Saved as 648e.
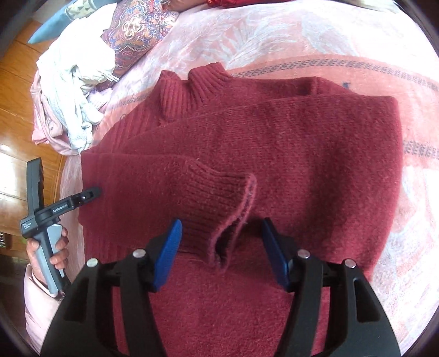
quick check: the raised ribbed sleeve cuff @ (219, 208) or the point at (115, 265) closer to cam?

point at (115, 265)

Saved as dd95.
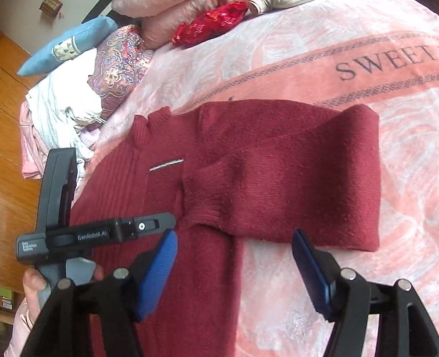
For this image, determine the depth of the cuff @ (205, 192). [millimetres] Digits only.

247

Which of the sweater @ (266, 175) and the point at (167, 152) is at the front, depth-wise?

sweater @ (266, 175)

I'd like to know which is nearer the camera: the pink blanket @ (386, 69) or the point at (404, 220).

point at (404, 220)

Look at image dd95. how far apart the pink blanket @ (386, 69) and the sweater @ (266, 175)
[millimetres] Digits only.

232

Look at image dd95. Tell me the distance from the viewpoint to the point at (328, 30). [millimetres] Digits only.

274

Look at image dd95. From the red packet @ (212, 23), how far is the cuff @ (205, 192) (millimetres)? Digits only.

524

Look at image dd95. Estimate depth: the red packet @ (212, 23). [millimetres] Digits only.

488

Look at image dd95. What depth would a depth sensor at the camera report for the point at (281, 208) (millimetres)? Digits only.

184

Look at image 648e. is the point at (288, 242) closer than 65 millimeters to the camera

no

